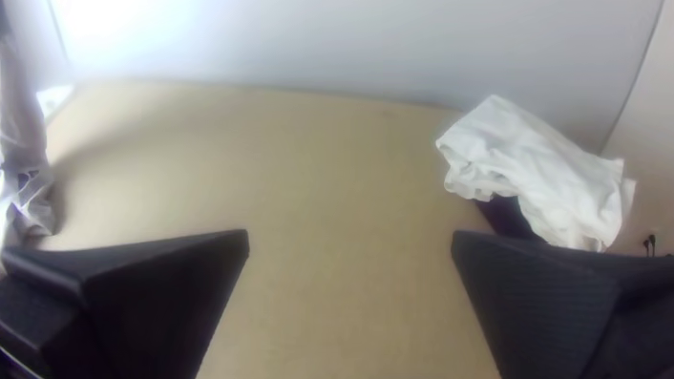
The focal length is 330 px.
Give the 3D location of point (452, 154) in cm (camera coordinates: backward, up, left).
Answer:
(-42.8, 4.7, -15.7)

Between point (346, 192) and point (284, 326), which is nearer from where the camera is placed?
point (284, 326)

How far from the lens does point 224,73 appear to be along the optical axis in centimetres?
78.9

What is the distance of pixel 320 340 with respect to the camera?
33.6 centimetres

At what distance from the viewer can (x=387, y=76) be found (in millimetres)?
694

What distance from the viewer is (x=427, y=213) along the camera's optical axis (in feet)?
1.459

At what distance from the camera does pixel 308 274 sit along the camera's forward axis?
0.391 metres

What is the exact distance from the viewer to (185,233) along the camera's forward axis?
42.9cm

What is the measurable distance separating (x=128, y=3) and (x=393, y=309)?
975 millimetres

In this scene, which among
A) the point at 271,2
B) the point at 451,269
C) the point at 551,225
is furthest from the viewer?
the point at 271,2

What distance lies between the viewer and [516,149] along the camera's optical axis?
36.6 centimetres

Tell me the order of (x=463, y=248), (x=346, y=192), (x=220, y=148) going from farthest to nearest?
(x=220, y=148), (x=346, y=192), (x=463, y=248)

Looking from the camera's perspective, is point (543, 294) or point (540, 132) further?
point (540, 132)

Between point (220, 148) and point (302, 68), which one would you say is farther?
point (302, 68)

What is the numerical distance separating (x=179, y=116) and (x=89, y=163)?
0.736 feet

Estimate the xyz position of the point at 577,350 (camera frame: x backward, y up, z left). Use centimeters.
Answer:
(-4.7, -3.4, -4.7)

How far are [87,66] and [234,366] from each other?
1187 mm

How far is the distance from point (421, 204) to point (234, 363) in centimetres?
32.2

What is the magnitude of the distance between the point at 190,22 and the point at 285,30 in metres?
0.268

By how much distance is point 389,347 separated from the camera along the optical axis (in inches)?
12.89

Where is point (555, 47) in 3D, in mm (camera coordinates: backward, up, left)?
(-532, 290, -461)

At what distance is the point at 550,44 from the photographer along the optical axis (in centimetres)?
53.1

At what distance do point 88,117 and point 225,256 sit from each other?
2.706ft
